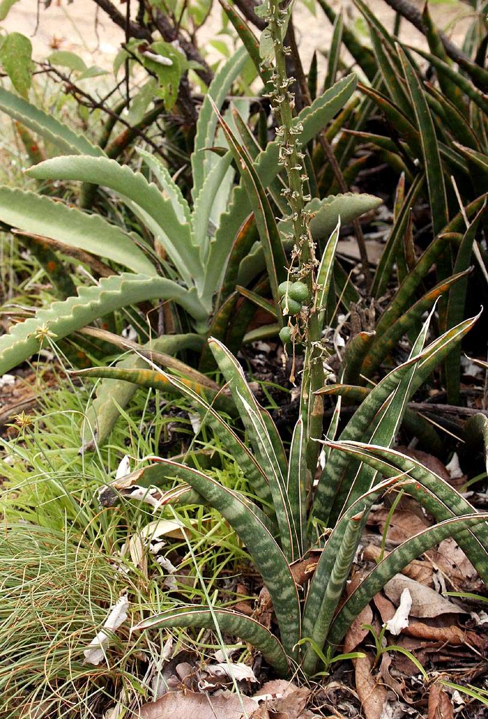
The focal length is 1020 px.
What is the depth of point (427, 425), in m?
1.024
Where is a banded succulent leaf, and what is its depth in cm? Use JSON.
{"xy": [261, 446], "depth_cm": 86.9}
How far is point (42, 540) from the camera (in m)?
0.949
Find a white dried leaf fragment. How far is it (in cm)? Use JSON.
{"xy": [103, 635], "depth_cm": 87.9}
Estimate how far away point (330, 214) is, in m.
1.042
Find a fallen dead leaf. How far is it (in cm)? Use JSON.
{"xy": [359, 619], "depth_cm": 90.6}
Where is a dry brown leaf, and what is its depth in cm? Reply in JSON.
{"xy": [420, 597], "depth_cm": 93.0}
